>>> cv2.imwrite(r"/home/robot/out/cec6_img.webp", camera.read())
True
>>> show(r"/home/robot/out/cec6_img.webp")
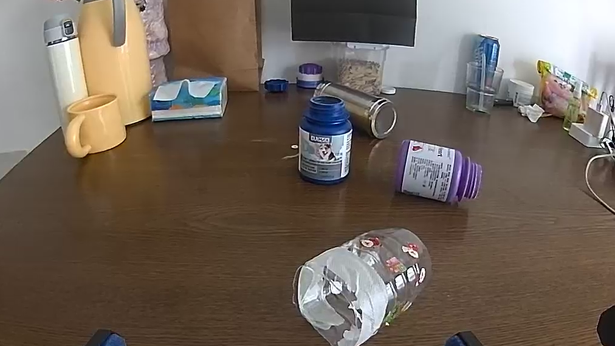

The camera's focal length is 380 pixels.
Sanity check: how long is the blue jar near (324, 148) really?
About 10.5cm, I think.
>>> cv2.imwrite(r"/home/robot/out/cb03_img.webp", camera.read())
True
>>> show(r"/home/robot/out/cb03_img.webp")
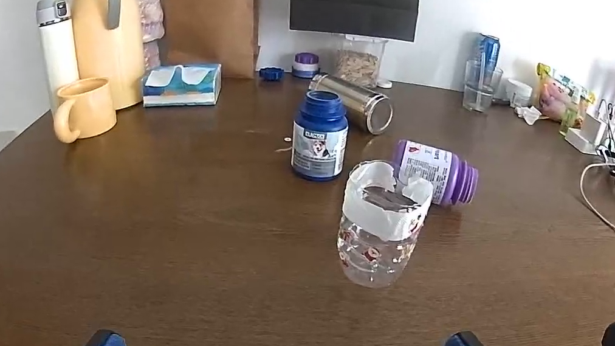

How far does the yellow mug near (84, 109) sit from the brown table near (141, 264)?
It comes to 32.3cm.
